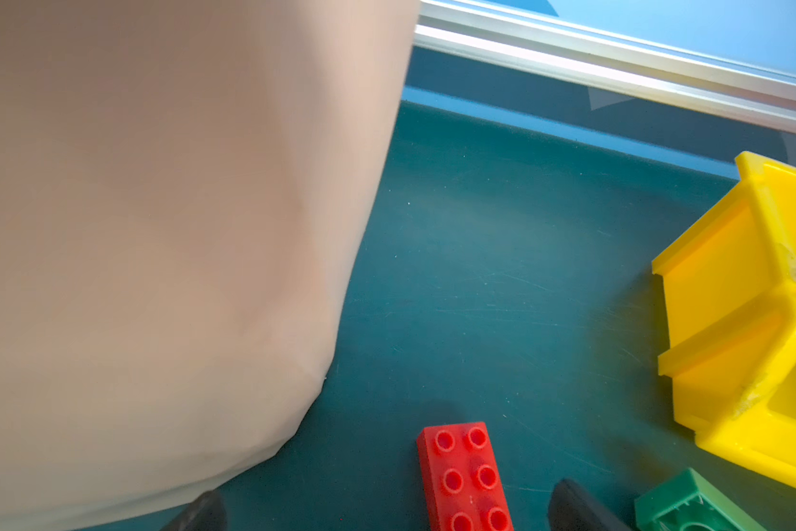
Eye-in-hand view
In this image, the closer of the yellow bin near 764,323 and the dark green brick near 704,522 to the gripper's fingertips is the dark green brick.
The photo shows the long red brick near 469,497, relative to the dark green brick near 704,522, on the left.
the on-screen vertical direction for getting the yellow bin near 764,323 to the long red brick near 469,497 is down
